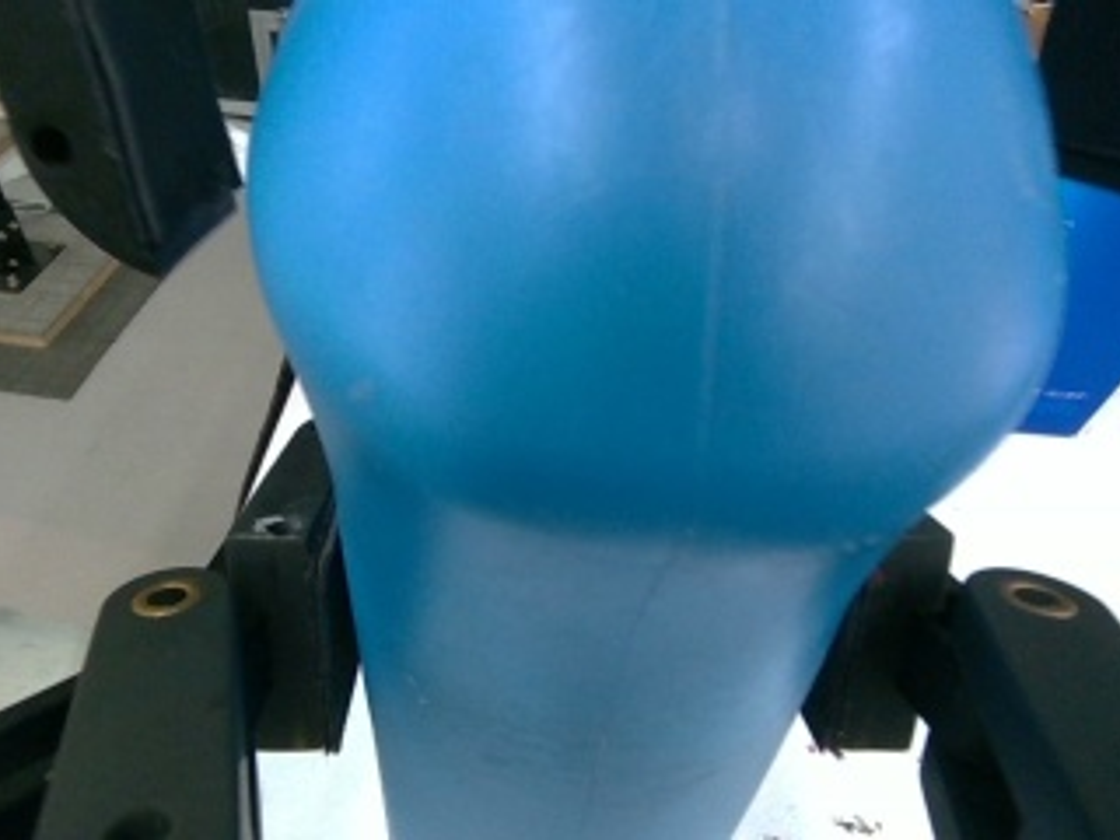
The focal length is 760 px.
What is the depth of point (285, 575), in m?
0.073
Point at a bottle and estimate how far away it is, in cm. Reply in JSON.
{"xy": [656, 232], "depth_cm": 4.1}
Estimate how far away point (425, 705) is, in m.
0.073
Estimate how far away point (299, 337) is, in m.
0.051
